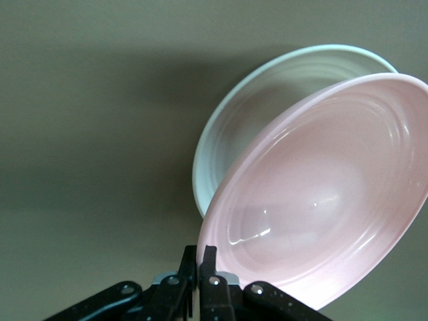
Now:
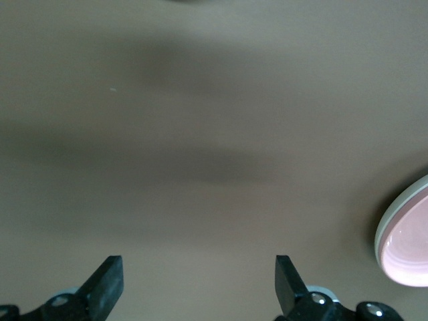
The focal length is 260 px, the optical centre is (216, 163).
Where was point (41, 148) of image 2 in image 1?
out of view
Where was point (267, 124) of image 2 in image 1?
out of view
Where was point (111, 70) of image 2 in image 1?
out of view
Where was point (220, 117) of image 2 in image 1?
out of view
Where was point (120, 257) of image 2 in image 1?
on the gripper
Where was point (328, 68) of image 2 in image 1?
out of view
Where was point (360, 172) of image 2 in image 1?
[141, 96]
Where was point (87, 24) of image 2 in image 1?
out of view
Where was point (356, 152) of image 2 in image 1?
[117, 60]
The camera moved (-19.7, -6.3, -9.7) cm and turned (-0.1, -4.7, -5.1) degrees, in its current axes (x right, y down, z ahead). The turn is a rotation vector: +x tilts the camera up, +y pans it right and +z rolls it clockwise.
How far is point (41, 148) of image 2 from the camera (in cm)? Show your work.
Same point in image 1: out of view, so can't triangulate
Estimated depth ≈ 24.8 cm
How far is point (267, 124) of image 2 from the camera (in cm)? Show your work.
Same point in image 1: out of view, so can't triangulate
Estimated depth ≈ 25.4 cm
